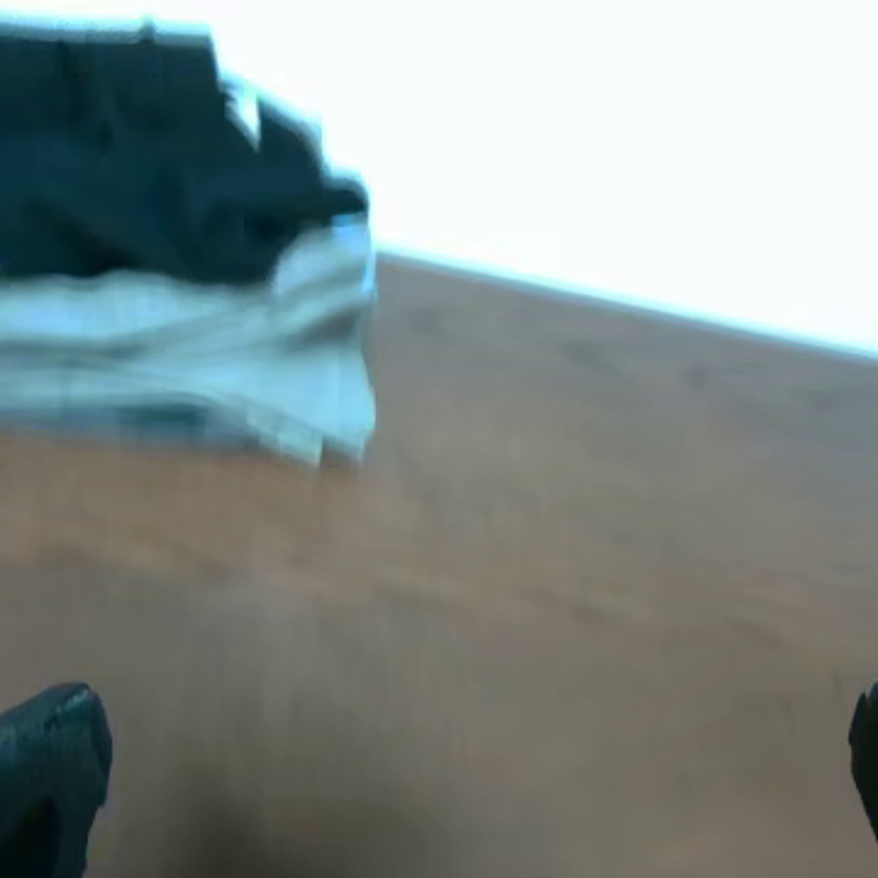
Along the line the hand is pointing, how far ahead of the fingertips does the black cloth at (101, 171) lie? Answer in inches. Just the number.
11.7
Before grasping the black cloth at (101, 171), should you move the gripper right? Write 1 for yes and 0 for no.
0
